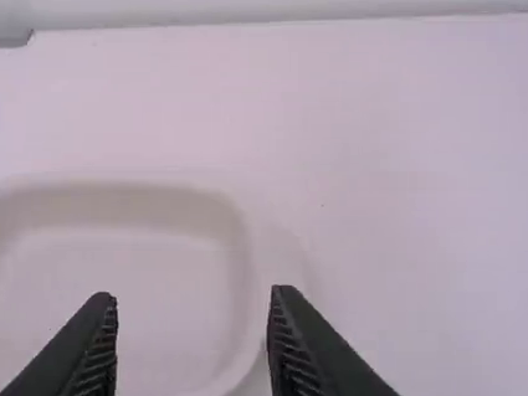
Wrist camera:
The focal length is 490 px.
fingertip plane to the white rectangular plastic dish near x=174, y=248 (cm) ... 18.5
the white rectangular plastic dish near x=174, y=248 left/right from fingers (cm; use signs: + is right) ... -1.3
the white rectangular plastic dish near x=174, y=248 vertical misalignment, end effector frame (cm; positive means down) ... 13.2
